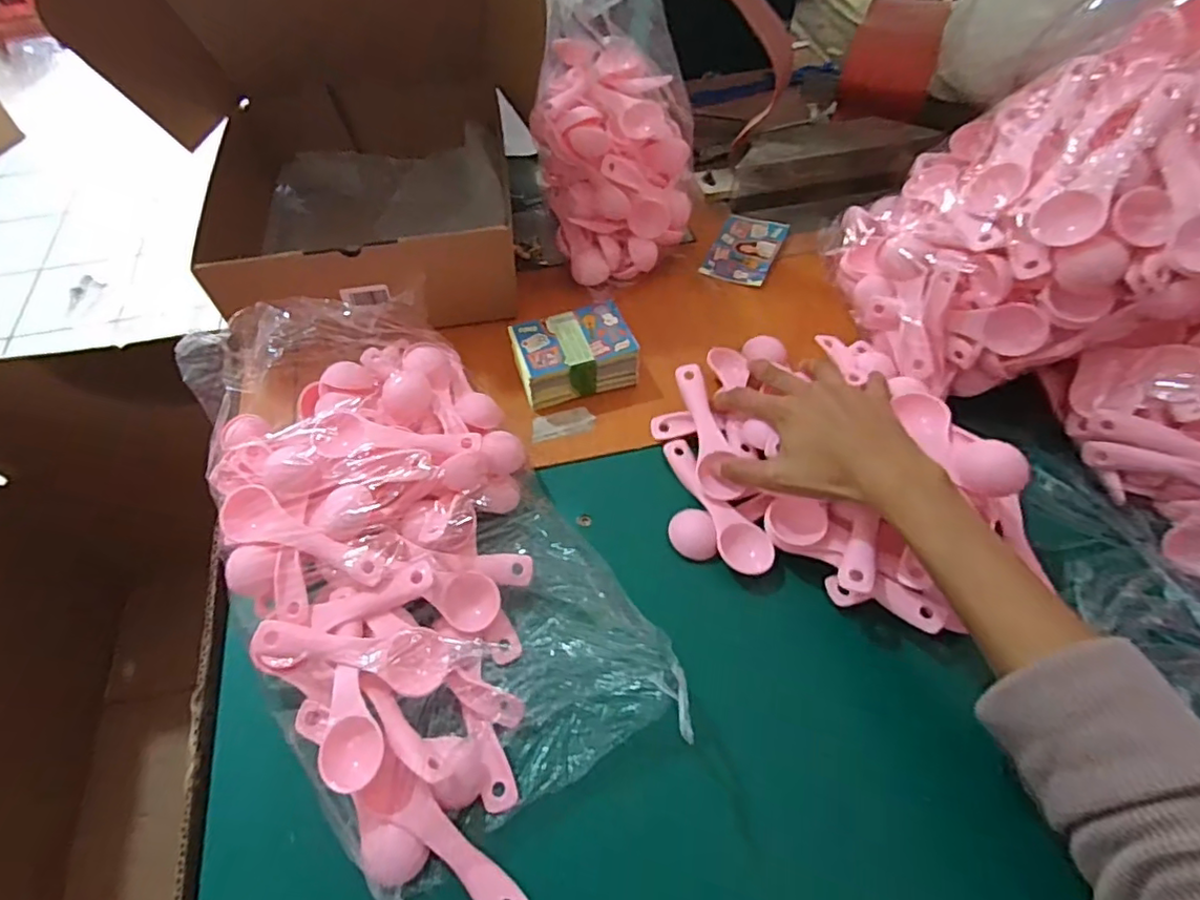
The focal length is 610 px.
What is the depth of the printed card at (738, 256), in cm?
60.7
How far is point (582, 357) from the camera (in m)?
0.497
